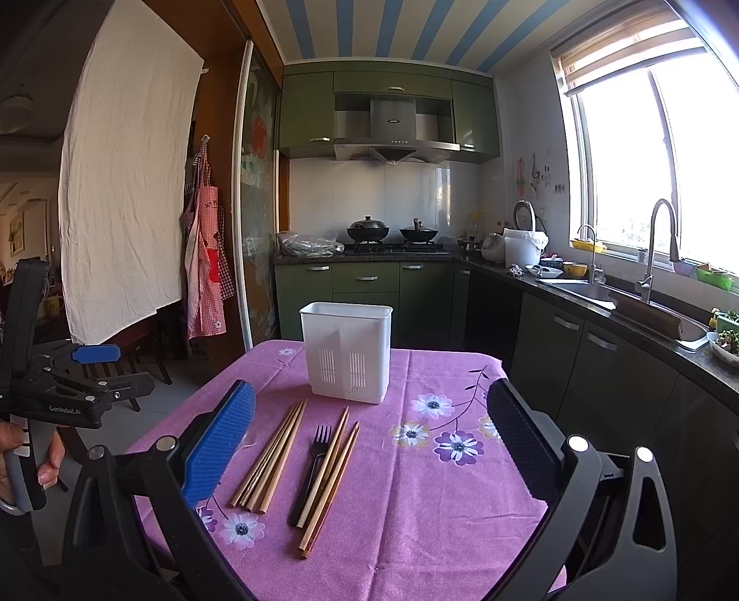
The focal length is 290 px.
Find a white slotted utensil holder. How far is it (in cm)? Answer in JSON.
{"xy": [347, 352], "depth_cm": 44.2}
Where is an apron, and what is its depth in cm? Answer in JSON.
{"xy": [205, 273], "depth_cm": 123.5}
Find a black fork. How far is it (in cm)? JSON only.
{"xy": [310, 467], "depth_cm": 31.9}
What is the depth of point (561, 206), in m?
1.39
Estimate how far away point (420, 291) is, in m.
2.00
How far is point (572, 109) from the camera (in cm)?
111.5
